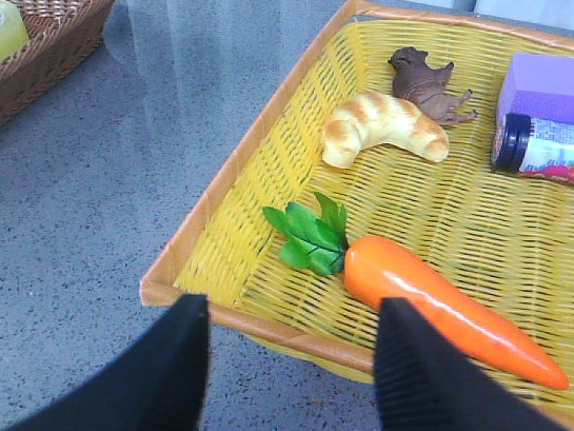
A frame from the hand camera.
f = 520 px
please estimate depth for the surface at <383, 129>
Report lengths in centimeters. 41.9 cm
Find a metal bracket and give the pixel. metal bracket not visible
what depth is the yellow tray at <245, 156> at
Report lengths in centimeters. 33.6 cm
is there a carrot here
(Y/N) Y
